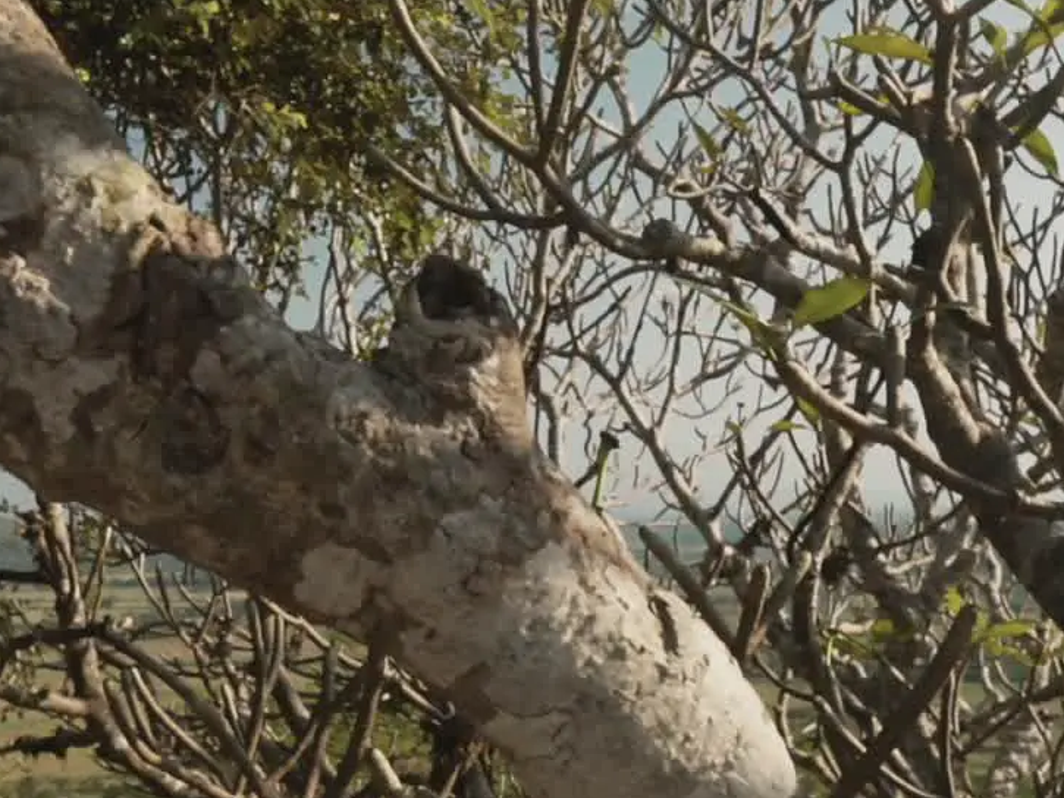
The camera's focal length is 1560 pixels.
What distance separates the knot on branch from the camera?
Approximately 76.9 centimeters.
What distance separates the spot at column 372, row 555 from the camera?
Approximately 74.8 centimeters.
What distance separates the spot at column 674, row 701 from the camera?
Approximately 76.5 centimeters.
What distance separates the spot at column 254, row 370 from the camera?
Approximately 74.8 centimeters.
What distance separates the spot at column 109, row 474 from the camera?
Approximately 74.0 centimeters.
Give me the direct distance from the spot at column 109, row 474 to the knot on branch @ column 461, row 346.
Approximately 18.1 centimeters.
